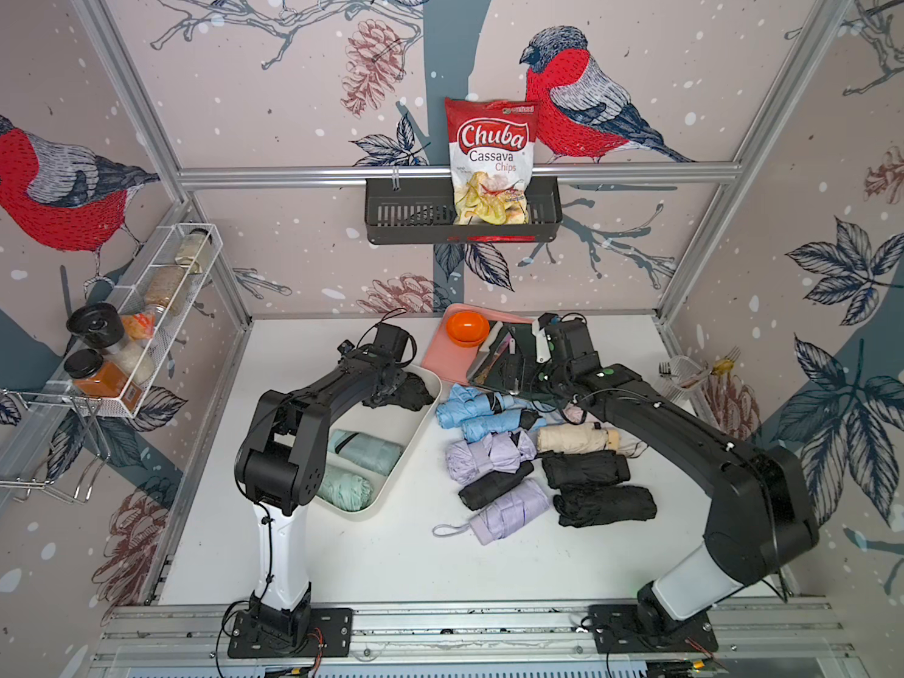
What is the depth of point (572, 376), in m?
0.683
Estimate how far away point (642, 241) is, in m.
1.126
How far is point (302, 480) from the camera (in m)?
0.536
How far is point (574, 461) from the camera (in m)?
0.904
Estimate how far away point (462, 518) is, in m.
0.874
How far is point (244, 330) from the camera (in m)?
1.274
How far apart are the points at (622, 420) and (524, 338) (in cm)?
58.2
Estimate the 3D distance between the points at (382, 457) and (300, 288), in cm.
56.1
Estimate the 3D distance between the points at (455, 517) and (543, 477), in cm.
20.2
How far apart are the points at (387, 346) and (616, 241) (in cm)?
69.7
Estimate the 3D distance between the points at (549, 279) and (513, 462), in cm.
55.1
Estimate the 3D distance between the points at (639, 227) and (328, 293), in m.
0.830
